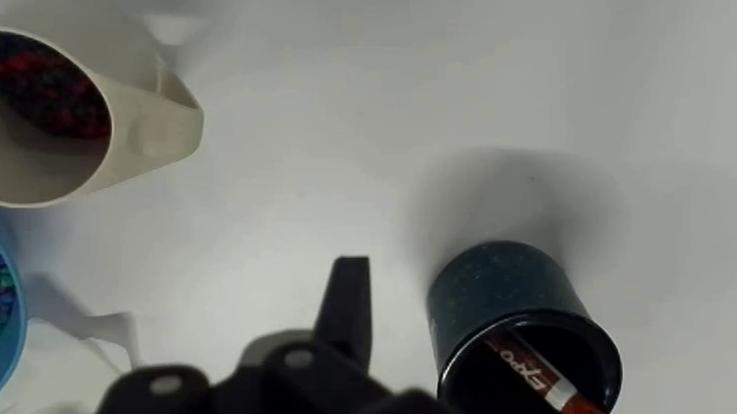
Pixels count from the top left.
What's the depth to the spot at pixel 142,300? Roughly is fine.

47 cm

How much larger is the depth of the marker at 536,375 than that of the spot at pixel 180,145? Roughly is fine.

7 cm

depth check: the spot at pixel 68,404 vs the cup at 496,290, which is farther

The spot at pixel 68,404

Tell me which of the spot at pixel 655,409 and the spot at pixel 234,47 is more distant from the lens.

The spot at pixel 655,409

i need the depth for the spot at pixel 310,286
Roughly is fine.

48 cm

Tell me the distance between the camera and the spot at pixel 623,327. Roughly is fine.

50 cm

